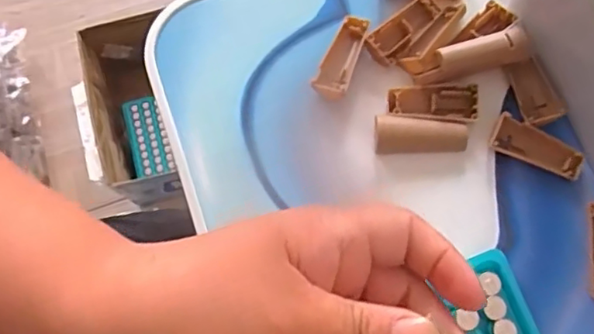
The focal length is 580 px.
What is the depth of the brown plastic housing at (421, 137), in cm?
31.6
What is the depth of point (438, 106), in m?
0.318
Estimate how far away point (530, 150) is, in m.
0.312
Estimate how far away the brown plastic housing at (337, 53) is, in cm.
32.8
